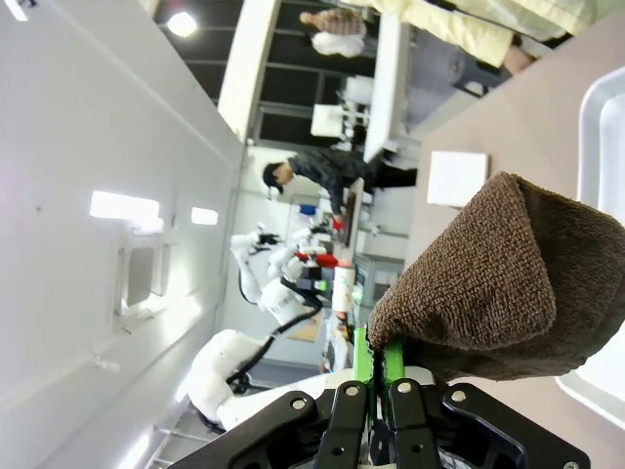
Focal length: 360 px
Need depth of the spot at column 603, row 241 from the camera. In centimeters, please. 10.7
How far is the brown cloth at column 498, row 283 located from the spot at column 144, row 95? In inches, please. 115.1
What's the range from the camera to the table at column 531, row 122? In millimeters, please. 463
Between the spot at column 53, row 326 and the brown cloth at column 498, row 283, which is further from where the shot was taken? spot at column 53, row 326
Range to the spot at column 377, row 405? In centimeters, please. 10.9
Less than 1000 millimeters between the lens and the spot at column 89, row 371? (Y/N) N.
